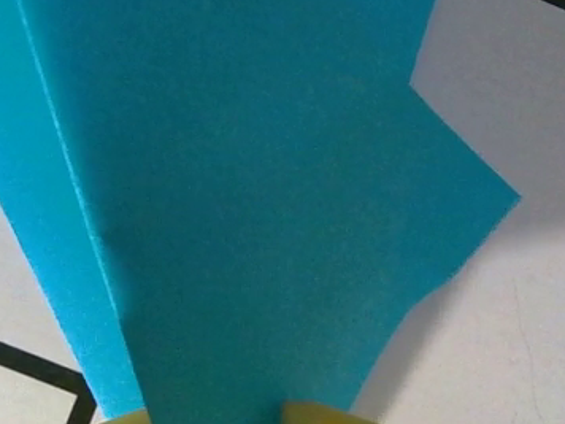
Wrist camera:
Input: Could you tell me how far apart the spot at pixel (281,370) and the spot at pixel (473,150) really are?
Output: Approx. 56 mm.
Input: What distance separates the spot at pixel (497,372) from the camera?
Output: Approx. 122 mm.
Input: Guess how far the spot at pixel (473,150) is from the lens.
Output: Approx. 121 mm.
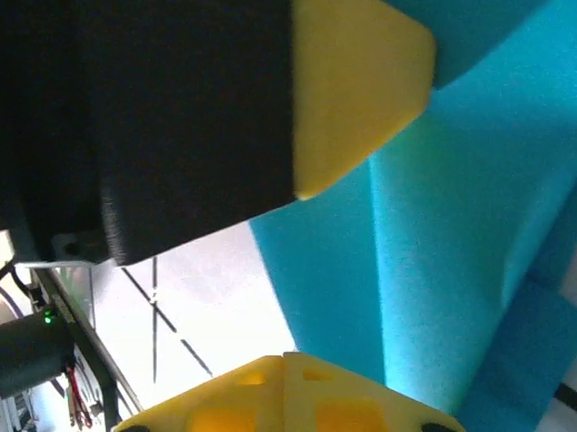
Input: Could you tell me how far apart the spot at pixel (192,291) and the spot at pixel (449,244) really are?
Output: Approx. 129 mm.
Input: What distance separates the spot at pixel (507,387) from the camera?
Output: Approx. 93 mm.
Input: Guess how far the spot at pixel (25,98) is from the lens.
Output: Approx. 68 mm.
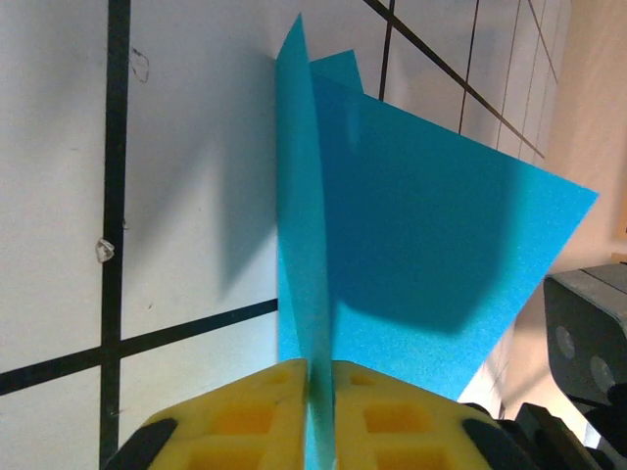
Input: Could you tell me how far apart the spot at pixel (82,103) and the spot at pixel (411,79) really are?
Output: Approx. 136 mm.
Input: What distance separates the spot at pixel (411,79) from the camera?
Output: Approx. 165 mm.
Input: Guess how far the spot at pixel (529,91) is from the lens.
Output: Approx. 376 mm.
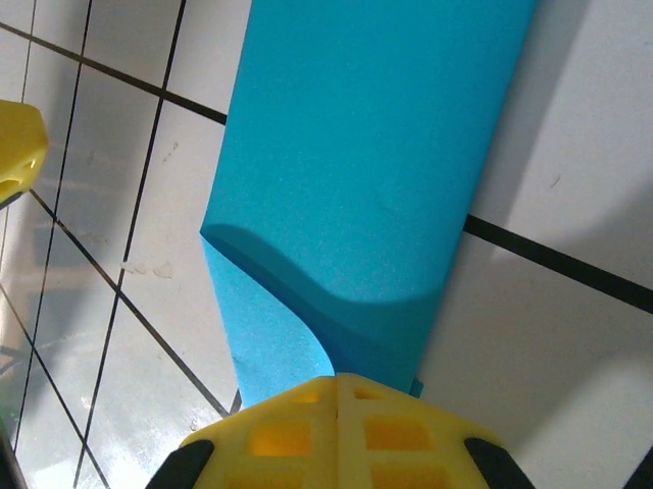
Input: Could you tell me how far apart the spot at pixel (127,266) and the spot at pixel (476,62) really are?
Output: Approx. 178 mm.
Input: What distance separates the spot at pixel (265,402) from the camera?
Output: Approx. 77 mm.
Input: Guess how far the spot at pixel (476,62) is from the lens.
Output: Approx. 91 mm.
